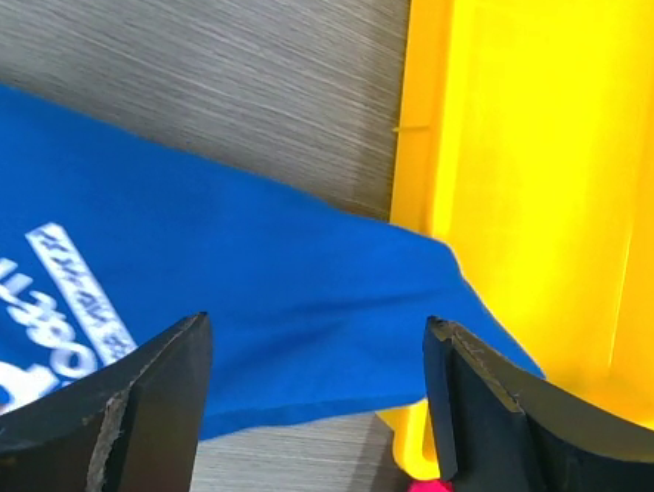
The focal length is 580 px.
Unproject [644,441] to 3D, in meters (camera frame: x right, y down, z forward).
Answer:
(0.039, 0.024, 0.070)

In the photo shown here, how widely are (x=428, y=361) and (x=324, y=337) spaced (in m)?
0.15

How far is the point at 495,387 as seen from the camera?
0.10 meters

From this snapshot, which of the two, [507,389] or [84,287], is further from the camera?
[84,287]

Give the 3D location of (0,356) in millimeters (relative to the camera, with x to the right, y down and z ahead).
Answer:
(-131, 45, 230)

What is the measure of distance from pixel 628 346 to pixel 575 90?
0.20 m

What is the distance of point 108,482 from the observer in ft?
0.27

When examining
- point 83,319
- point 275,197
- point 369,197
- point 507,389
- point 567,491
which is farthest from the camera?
point 369,197

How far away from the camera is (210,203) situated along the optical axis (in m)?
0.27

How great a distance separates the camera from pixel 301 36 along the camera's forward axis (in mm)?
307

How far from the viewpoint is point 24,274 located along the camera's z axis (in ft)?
0.77

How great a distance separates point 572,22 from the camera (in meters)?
0.39

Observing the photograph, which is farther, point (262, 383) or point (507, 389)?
point (262, 383)

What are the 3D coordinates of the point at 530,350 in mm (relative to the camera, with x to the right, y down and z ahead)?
(147, 75, 413)

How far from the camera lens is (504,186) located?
381 millimetres

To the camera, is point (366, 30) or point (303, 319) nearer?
point (303, 319)

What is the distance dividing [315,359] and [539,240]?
0.20 m

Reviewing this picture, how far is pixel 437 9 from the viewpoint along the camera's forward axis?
0.29 m

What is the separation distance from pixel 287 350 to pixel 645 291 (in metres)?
0.30

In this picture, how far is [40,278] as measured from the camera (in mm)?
237

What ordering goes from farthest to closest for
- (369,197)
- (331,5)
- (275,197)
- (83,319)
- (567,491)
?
(369,197) → (331,5) → (275,197) → (83,319) → (567,491)

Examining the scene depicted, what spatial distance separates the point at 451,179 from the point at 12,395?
0.718 feet
